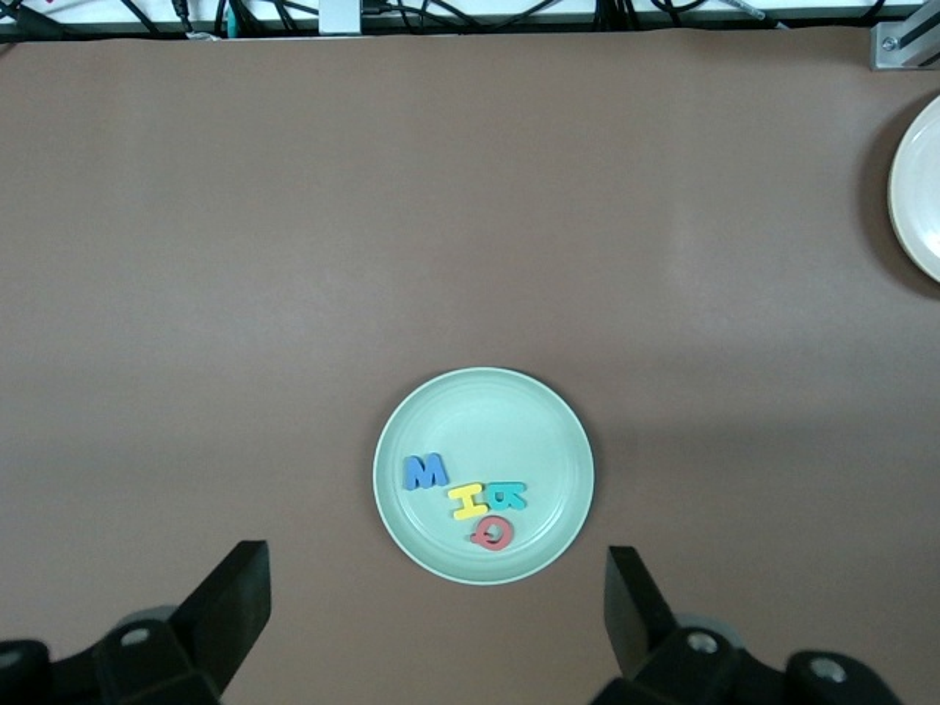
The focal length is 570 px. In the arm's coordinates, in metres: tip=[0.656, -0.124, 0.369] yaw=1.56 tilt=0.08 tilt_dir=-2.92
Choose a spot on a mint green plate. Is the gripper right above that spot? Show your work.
Mint green plate: pixel (497, 426)
Going straight down, the gripper lands at: (472, 421)
Error right in the image ≈ 0.023 m
Error up in the image ≈ -0.005 m
Image right, in the arm's axes = (cos(yaw), sin(yaw)) = (cos(1.56), sin(1.56)) = (0.011, 1.000)
Image up, in the arm's axes = (-sin(yaw), cos(yaw)) = (-1.000, 0.011)
Move = error right · image right + error up · image up = 0.023 · (0.011, 1.000) + (-0.005) · (-1.000, 0.011) = (0.005, 0.023) m
Target = tip + move = (0.656, -0.124) + (0.005, 0.023) = (0.661, -0.101) m
Length of the move = √(0.005² + 0.023²) = 0.024 m
Lined up (within 0.02 m)? 0.024 ≥ 0.02, so no
